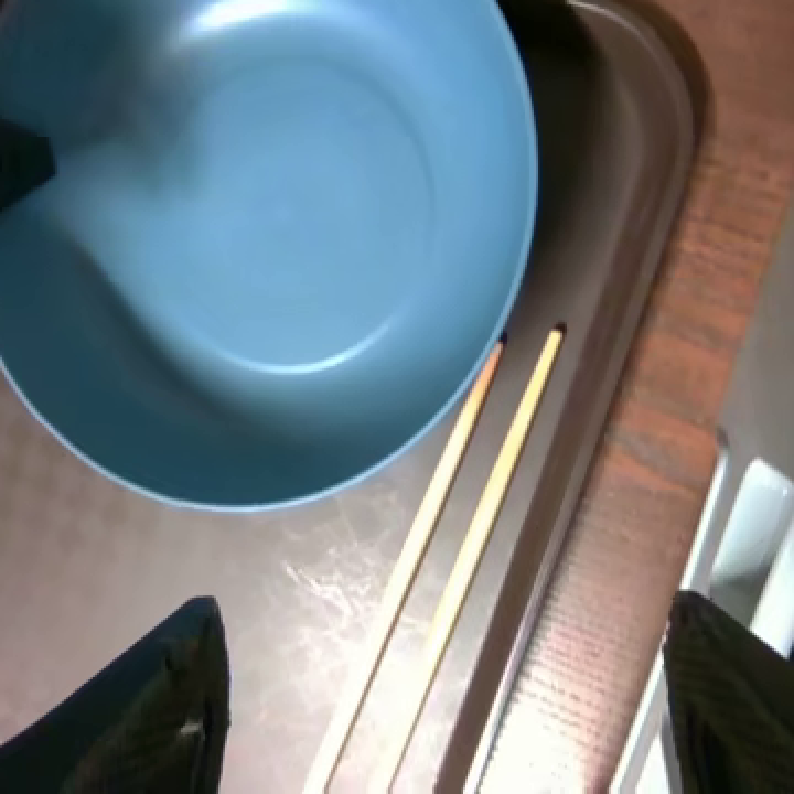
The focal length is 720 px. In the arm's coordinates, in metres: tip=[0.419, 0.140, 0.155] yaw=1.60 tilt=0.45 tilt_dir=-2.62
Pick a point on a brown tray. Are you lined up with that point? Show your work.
Brown tray: at (14, 565)
Going straight down, the gripper lands at: (560, 479)
Offset right in the picture ≈ -0.236 m
Offset up in the picture ≈ -0.048 m
Picture right, in the arm's axes = (cos(yaw), sin(yaw)) = (cos(1.60), sin(1.60)) = (-0.029, 1.000)
Picture up, in the arm's axes = (-sin(yaw), cos(yaw)) = (-1.000, -0.029)
Move = offset right · picture right + offset up · picture up = -0.236 · (-0.029, 1.000) + (-0.048) · (-1.000, -0.029) = (0.055, -0.235) m
Goal = tip + move = (0.419, 0.140) + (0.055, -0.235) = (0.474, -0.095) m
Distance to move = √(0.055² + (-0.235)²) = 0.241 m
Lined up (within 0.02 m)? 0.241 ≥ 0.02, so no
